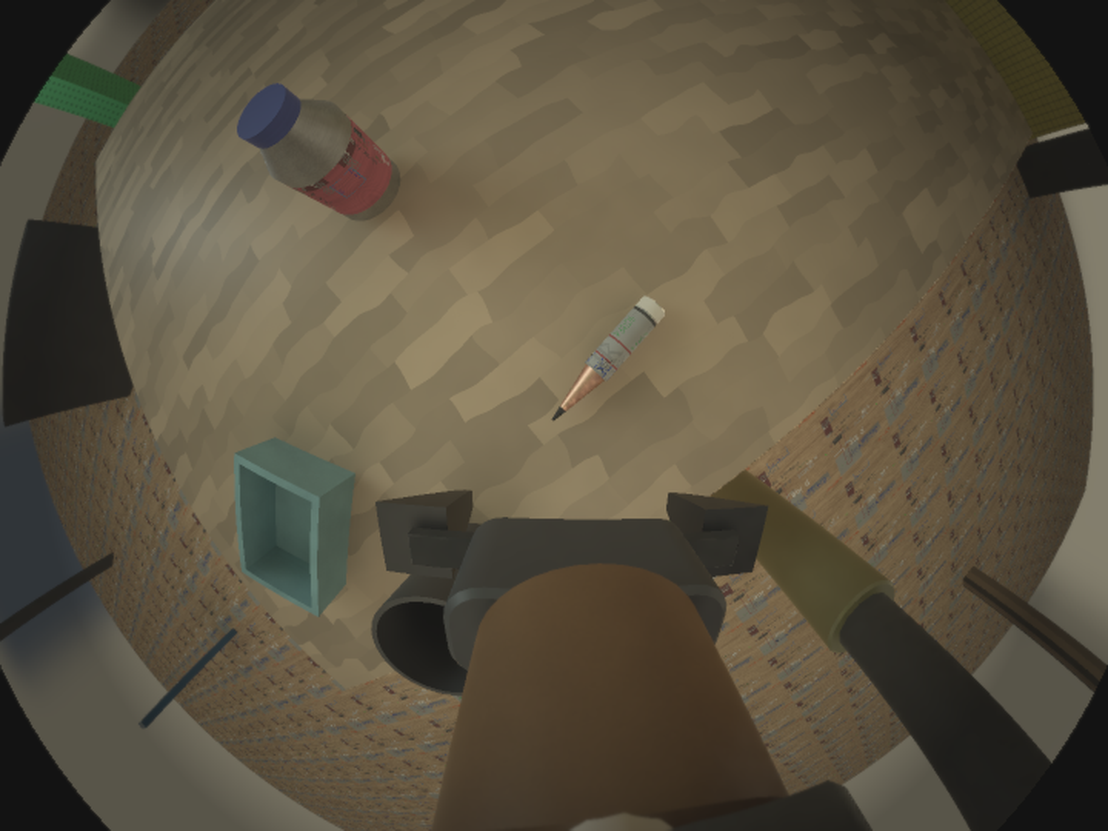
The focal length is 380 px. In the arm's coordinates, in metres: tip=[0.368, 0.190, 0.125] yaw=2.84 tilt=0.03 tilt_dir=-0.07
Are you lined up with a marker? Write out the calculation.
Marker: at (614, 351)
Going straight down, the gripper lands at: (568, 454)
Offset right in the picture ≈ 0.024 m
Offset up in the picture ≈ 0.065 m
Picture right, in the arm's axes = (cos(yaw), sin(yaw)) = (cos(2.84), sin(2.84)) = (-0.955, 0.297)
Picture up, in the arm's axes = (-sin(yaw), cos(yaw)) = (-0.297, -0.955)
Move = offset right × picture right + offset up × picture up = 0.024 × (-0.955, 0.297) + 0.065 × (-0.297, -0.955) = (-0.042, -0.055) m
Target = tip + move = (0.368, 0.190) + (-0.042, -0.055) = (0.326, 0.135) m
Length of the move = √((-0.042)² + (-0.055)²) = 0.069 m
Lined up (within 0.02 m)? 0.069 ≥ 0.02, so no
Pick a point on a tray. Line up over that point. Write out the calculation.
Tray: at (288, 522)
Going straight down, the gripper lands at: (568, 454)
Offset right in the picture ≈ -0.225 m
Offset up in the picture ≈ -0.069 m
Picture right, in the arm's axes = (cos(yaw), sin(yaw)) = (cos(2.84), sin(2.84)) = (-0.955, 0.297)
Picture up, in the arm's axes = (-sin(yaw), cos(yaw)) = (-0.297, -0.955)
Move = offset right × picture right + offset up × picture up = -0.225 × (-0.955, 0.297) + (-0.069) × (-0.297, -0.955) = (0.235, -0.001) m
Target = tip + move = (0.368, 0.190) + (0.235, -0.001) = (0.603, 0.189) m
Length of the move = √(0.235² + (-0.001)²) = 0.235 m
Lined up before the move (within 0.02 m)? 0.235 ≥ 0.02, so no
